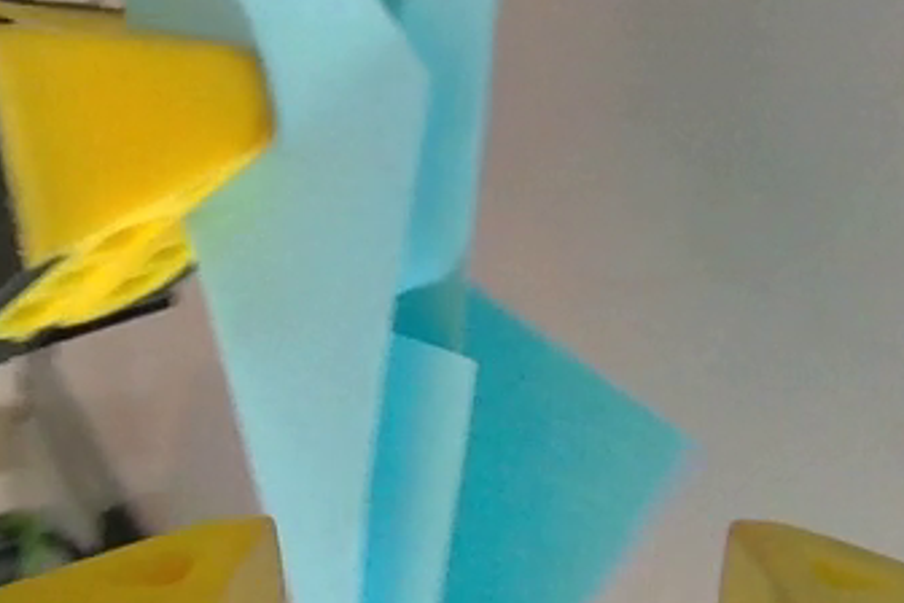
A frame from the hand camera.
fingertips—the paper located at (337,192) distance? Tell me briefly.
Looks like 0.069 m.
